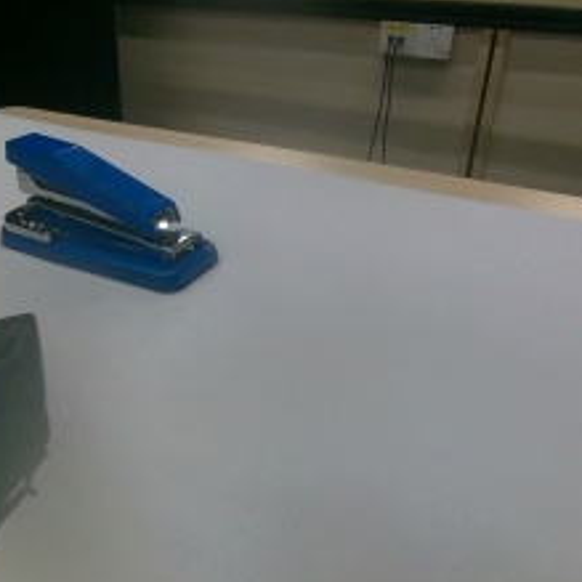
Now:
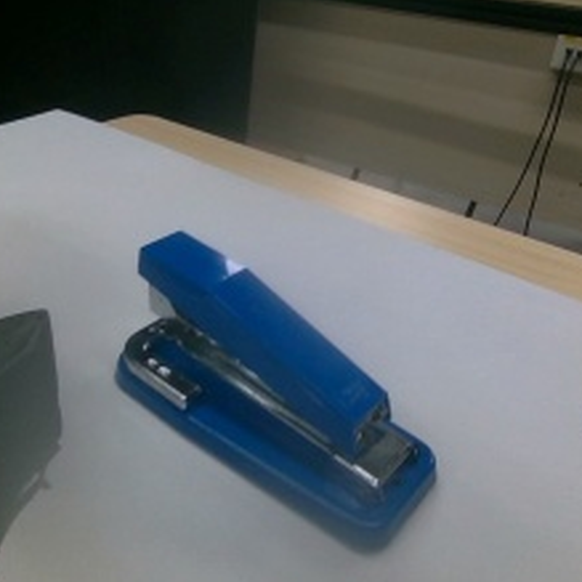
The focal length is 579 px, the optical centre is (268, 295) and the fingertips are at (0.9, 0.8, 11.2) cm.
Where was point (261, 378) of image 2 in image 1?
[97, 208]
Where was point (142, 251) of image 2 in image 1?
[7, 144]
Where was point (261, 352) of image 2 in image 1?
[90, 188]
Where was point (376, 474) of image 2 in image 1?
[171, 246]
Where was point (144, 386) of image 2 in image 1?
[19, 237]
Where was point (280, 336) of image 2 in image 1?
[103, 178]
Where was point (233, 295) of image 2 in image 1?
[71, 159]
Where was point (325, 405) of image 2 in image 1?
[133, 210]
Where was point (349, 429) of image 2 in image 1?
[150, 221]
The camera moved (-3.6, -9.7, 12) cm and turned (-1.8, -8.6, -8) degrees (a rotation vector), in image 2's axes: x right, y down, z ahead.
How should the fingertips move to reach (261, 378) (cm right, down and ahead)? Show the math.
Same point in image 1: (97, 208)
Lens distortion: small
Without the rotation = (97, 208) rotated by (1.8, 8.6, 8) degrees = (202, 176)
Disparity in y = 176 - 378 = -202 px
Pixels from centre = 176 - 295 = -119 px
Depth = (focal length * move down - pixels from centre * move ahead) / disparity = (579 * (-9.7) - (-119) * 12) / (-202) = (-5616.3 - (-1428)) / (-202) = -4188.3 / (-202) = 20.7 cm
Right of the camera = (x - centre x) * depth / focal length = (261 - 268) * 20.7 / 579 = -0.3 cm
Down from the camera = (y - centre y) * depth / focal length = (378 - 295) * 20.7 / 579 = 3.0 cm
From the fingertips = (right, down, depth) - fingertips = (-0.3, 3.0, 20.7) - (0.9, 0.8, 11.2) = (-1.2, 2.2, 9.5) cm
If I closed now, would that point be between the fingertips? no
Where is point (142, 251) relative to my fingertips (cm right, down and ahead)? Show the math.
Same point in image 1: (7, 144)
Lens distortion: small
Without the rotation = (7, 144) rotated by (1.8, 8.6, 8) degrees = (127, 105)
Disparity in y = 105 - 251 = -146 px
Pixels from centre = 105 - 295 = -190 px
Depth = (focal length * move down - pixels from centre * move ahead) / disparity = (579 * (-9.7) - (-190) * 12) / (-146) = (-5616.3 - (-2280)) / (-146) = -3336.3 / (-146) = 22.9 cm
Right of the camera = (x - centre x) * depth / focal length = (142 - 268) * 22.9 / 579 = -5.0 cm
Down from the camera = (y - centre y) * depth / focal length = (251 - 295) * 22.9 / 579 = -1.7 cm
From the fingertips = (right, down, depth) - fingertips = (-5.0, -1.7, 22.9) - (0.9, 0.8, 11.2) = (-5.9, -2.5, 11.7) cm
If I closed now, would that point be between the fingertips? no
